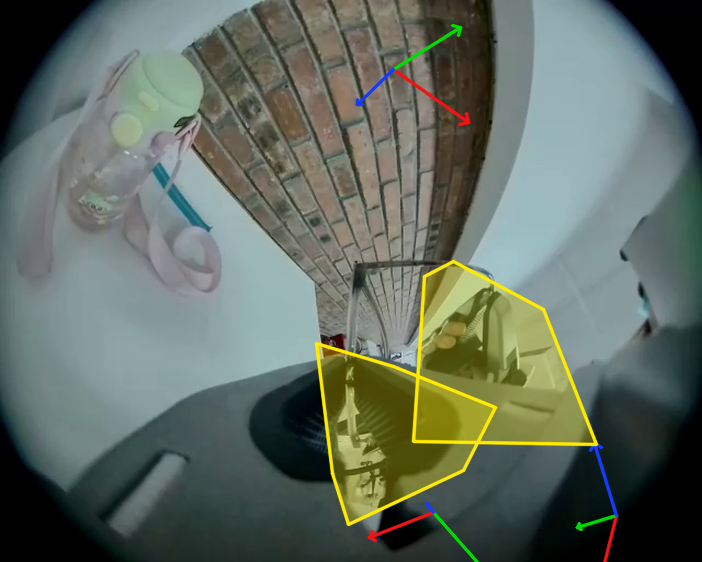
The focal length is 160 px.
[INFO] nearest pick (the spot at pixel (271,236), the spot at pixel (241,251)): The spot at pixel (241,251)
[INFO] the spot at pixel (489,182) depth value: 37.1 cm
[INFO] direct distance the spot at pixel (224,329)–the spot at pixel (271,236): 31.9 cm
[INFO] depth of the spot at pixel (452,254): 83.8 cm
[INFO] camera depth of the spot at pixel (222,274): 26.5 cm
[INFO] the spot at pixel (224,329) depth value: 23.9 cm
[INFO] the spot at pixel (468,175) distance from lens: 43.0 cm
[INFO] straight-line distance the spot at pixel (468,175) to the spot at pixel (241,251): 70.4 cm
